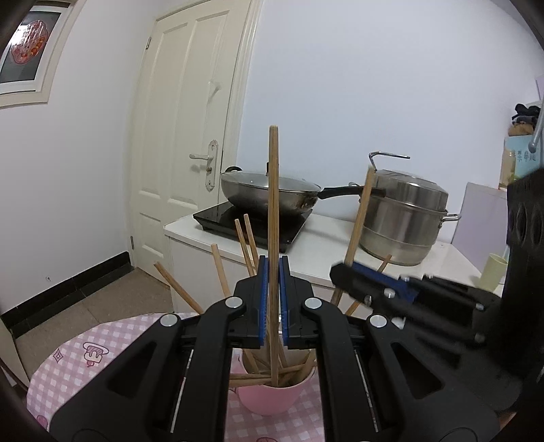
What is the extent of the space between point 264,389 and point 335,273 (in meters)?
0.135

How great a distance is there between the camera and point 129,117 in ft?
3.760

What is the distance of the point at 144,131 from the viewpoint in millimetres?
1121

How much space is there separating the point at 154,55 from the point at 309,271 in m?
1.595

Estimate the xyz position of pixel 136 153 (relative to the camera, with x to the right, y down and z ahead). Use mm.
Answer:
(-937, -382, 1183)

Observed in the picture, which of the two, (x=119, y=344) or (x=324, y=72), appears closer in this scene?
(x=119, y=344)

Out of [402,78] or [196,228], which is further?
[402,78]

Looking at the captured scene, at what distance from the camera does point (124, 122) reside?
116.1cm

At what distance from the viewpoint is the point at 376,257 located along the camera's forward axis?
0.528 metres

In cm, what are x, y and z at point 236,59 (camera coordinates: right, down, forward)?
(-18.3, -74.3, 83.5)

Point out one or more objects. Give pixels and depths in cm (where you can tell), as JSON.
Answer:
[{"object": "steel steamer pot", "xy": [404, 221], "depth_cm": 46.5}, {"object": "pale yellow cup", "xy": [493, 272]}, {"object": "pink checked tablecloth", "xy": [68, 360]}]

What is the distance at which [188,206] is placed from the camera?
3.634 ft

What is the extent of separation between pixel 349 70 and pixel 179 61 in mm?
962

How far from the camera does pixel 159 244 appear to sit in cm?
127.2

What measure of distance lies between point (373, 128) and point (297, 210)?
0.503 meters

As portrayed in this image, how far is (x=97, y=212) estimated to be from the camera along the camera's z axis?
111.5 cm

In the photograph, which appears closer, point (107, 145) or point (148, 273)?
point (107, 145)

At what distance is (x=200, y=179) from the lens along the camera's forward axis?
1.044 meters
